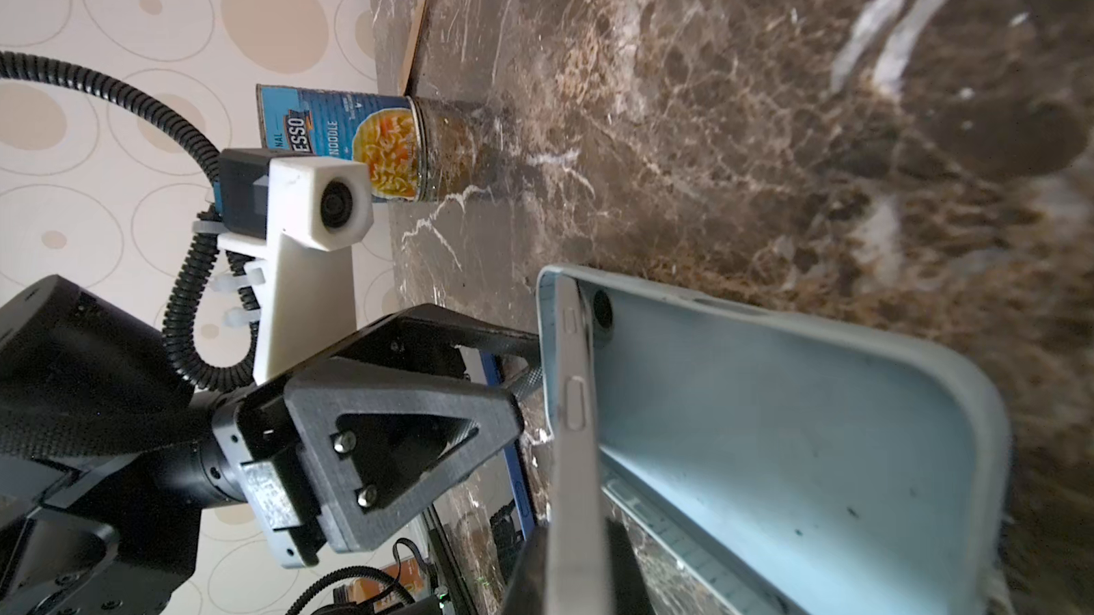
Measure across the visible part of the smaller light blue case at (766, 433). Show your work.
Real span ≈ 7.5 cm
Opposite edges: (729, 605), (792, 313)
Apparent span = √((792 − 729)² + (605 − 313)²) = 299 px
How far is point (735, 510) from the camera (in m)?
0.123
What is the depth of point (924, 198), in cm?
8.0
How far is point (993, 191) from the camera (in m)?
0.072
